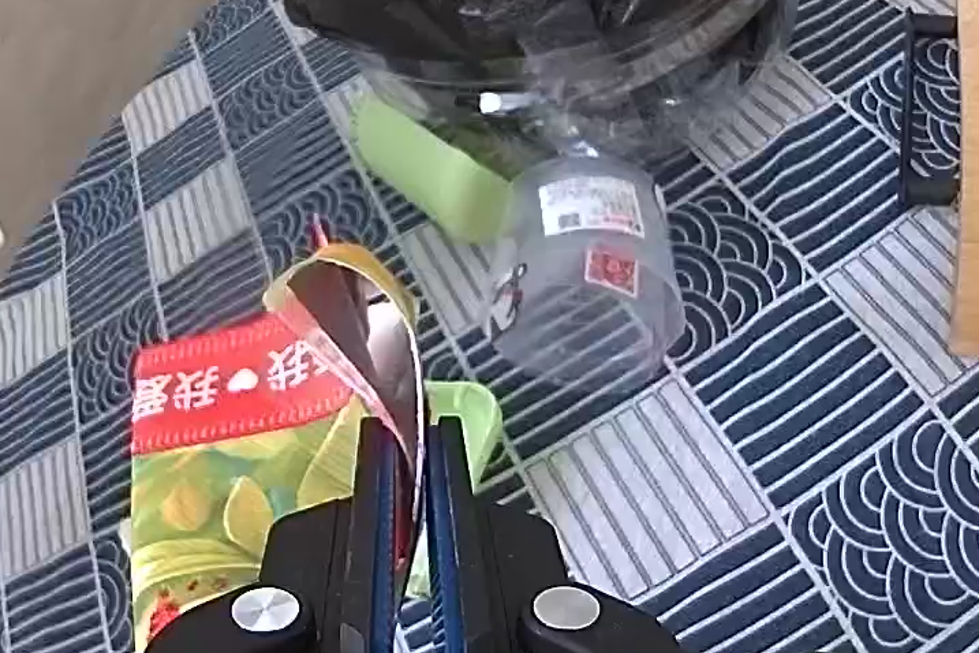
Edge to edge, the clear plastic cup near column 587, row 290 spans 2.6 inches.
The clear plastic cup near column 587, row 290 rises 2.9 inches from the work surface.
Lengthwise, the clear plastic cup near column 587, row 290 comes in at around 3.6 inches.
